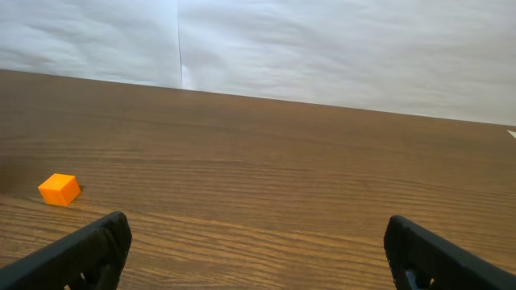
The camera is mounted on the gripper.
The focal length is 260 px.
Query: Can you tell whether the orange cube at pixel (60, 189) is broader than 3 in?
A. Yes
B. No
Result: B
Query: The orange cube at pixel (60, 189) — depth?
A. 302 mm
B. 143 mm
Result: A
